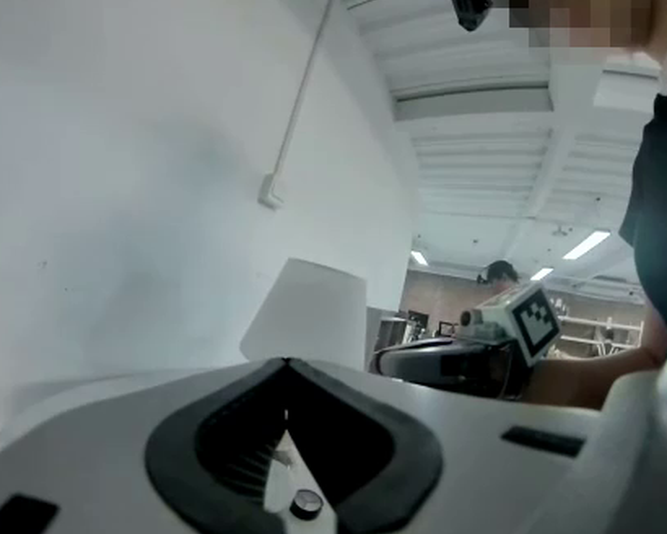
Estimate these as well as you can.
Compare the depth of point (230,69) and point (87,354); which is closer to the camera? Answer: Point (87,354).
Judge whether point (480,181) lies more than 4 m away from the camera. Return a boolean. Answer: False
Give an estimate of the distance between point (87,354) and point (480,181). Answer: 3.321 m.
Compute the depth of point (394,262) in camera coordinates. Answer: 2.043 m.
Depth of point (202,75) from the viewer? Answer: 0.467 m.
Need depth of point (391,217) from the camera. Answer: 1.832 m.
